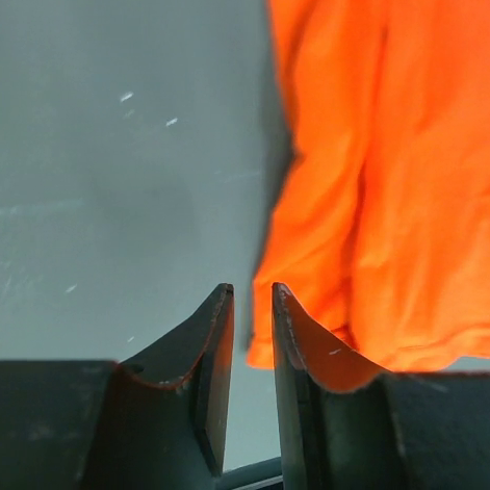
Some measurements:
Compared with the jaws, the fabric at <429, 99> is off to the right.
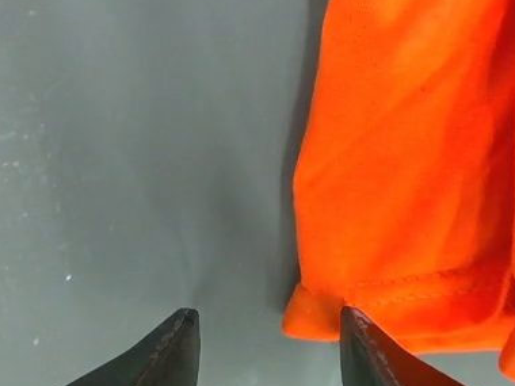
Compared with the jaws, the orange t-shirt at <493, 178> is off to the right.
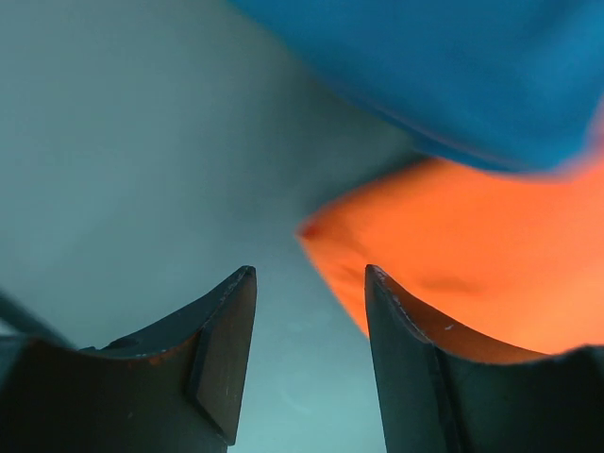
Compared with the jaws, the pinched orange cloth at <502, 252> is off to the right.
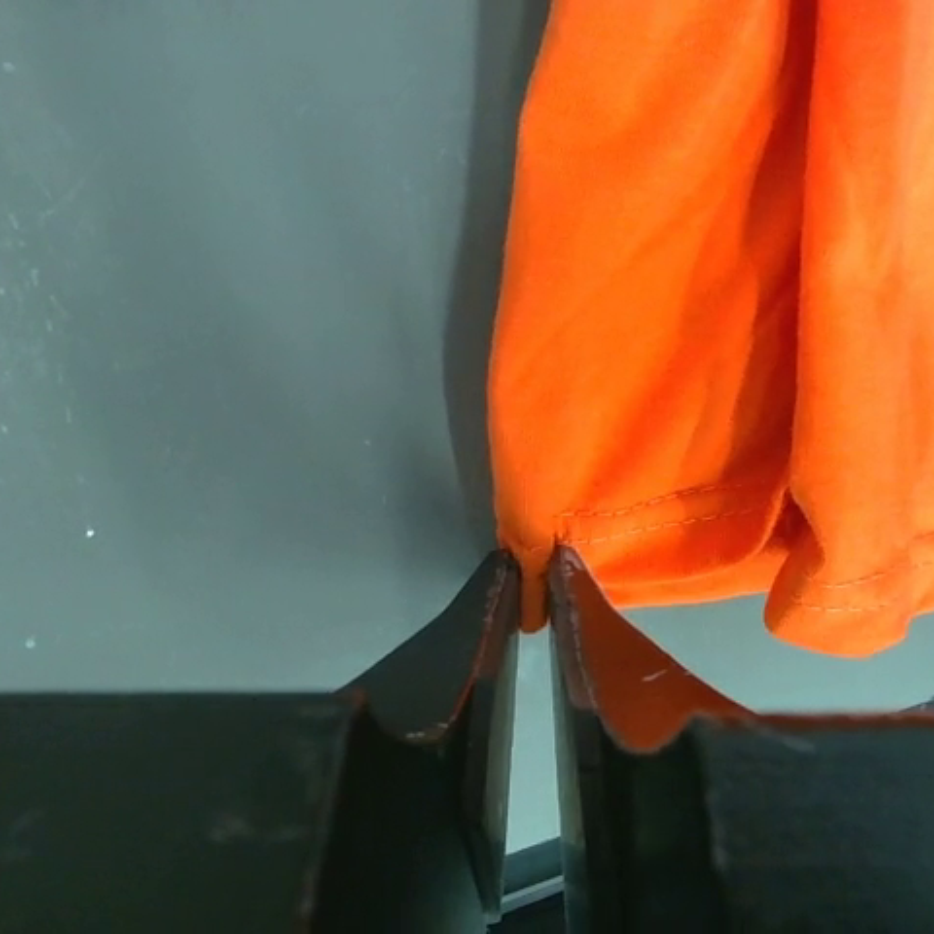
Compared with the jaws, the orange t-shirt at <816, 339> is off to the right.
